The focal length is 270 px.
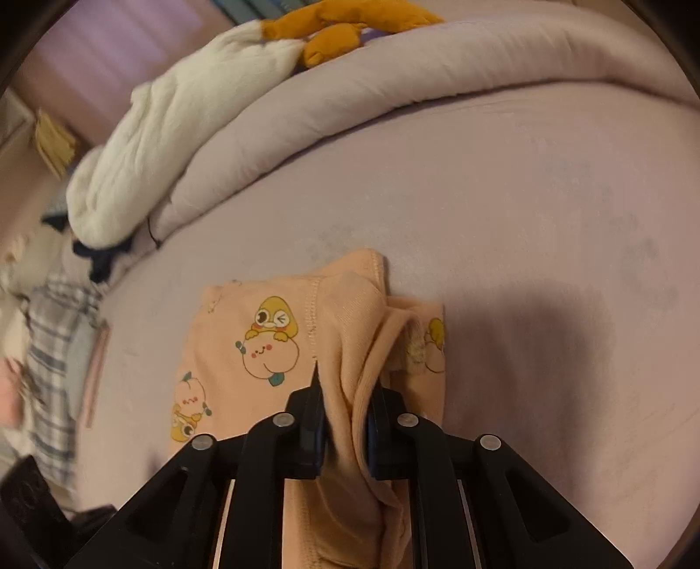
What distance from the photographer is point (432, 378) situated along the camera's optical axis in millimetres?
103

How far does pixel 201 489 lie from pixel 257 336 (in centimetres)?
10.3

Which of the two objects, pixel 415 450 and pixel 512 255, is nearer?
pixel 415 450

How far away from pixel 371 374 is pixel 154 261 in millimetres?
469

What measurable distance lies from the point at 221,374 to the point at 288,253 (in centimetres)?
9.5

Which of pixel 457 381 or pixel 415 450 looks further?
pixel 457 381

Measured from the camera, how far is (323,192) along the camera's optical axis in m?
0.20

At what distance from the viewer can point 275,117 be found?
218 millimetres

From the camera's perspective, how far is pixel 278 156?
0.25 meters

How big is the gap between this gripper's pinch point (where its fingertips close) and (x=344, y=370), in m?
0.05

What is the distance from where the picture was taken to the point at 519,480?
47 millimetres

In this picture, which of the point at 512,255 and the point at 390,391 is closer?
the point at 390,391

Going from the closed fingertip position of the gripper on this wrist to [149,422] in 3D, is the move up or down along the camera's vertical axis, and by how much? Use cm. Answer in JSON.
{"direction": "down", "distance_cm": 8.5}

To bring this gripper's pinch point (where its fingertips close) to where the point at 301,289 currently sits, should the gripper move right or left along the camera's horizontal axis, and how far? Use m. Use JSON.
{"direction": "left", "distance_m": 0.029}

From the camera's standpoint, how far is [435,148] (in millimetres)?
163

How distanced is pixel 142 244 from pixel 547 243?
22.95 inches

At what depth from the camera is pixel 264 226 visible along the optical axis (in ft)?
0.73

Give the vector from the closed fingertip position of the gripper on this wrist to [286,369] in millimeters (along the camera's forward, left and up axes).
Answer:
(4, 34, 2)

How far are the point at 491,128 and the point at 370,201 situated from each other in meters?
0.11

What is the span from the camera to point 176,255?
0.32 m

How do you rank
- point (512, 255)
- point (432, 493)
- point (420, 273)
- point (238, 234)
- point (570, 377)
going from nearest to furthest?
point (432, 493) → point (570, 377) → point (512, 255) → point (420, 273) → point (238, 234)

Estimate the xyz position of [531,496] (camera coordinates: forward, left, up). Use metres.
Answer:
(0.042, -0.044, -0.047)

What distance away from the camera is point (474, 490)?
52 millimetres

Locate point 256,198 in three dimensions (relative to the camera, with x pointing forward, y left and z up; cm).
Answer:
(25.6, 9.9, 10.8)

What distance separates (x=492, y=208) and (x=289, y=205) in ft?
0.53

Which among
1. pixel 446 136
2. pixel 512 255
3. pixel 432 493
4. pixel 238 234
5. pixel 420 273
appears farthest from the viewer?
pixel 238 234

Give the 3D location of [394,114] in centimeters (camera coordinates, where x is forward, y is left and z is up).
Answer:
(20.7, -4.0, 17.5)
